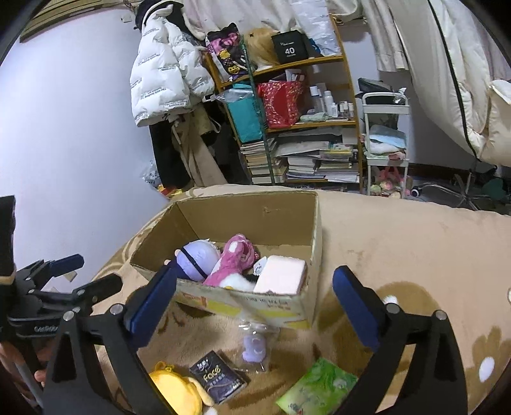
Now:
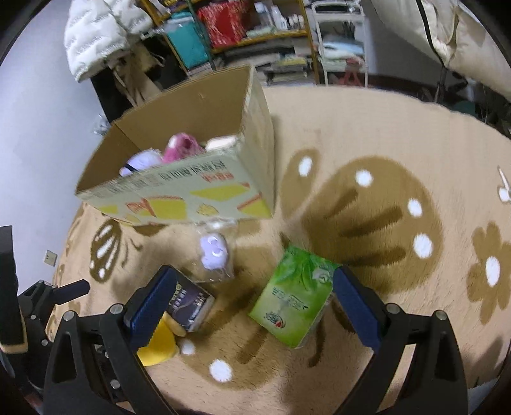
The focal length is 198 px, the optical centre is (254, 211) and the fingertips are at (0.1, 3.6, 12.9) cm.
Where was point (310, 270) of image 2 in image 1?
[332, 379]
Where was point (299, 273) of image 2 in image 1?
[323, 380]
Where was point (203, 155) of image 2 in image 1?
[273, 295]
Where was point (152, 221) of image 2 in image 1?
[200, 307]
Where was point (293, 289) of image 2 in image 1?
[316, 390]
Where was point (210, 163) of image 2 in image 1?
[277, 300]
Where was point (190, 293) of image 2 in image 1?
[228, 377]
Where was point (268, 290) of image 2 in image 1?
[295, 387]
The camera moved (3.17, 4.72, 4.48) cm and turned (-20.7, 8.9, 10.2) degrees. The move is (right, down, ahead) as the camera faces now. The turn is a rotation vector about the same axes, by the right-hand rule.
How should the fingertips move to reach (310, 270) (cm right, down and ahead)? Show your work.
In image 1: (332, 379)
Lens distortion: too large to triangulate
Estimated depth ≈ 14.3 cm
Right of the camera ≈ 4.3 cm
Down from the camera ≈ 4.5 cm
Offset = (right, down, depth) - fingertips = (4.3, 4.5, 14.3) - (0.1, 3.6, 12.9) = (4.2, 0.9, 1.4) cm
Is that point where the fingertips would close? maybe
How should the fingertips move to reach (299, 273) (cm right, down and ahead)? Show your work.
In image 1: (323, 380)
Lens distortion: too large to triangulate
Estimated depth ≈ 14.6 cm
Right of the camera ≈ 3.5 cm
Down from the camera ≈ 4.8 cm
Offset = (right, down, depth) - fingertips = (3.5, 4.8, 14.6) - (0.1, 3.6, 12.9) = (3.4, 1.2, 1.7) cm
Is that point where the fingertips would close? maybe
